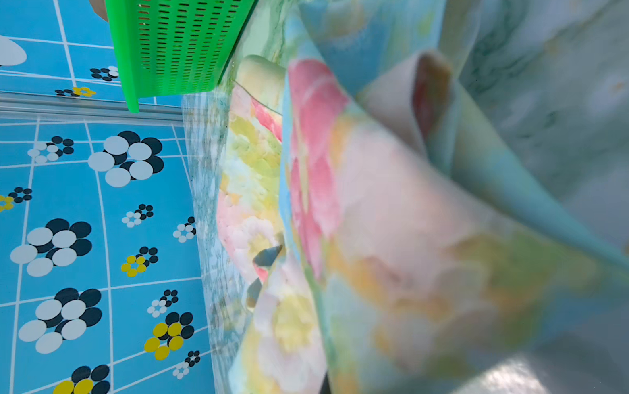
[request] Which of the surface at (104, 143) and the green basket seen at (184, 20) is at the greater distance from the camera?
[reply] the surface at (104, 143)
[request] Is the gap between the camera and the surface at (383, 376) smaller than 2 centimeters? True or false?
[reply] false
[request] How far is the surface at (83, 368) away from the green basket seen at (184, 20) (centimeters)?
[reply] 70.5 centimeters
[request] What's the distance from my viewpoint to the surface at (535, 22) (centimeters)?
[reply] 6.8 centimeters
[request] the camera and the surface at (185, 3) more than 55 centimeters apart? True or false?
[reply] false
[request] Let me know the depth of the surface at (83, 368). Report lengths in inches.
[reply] 25.1 inches
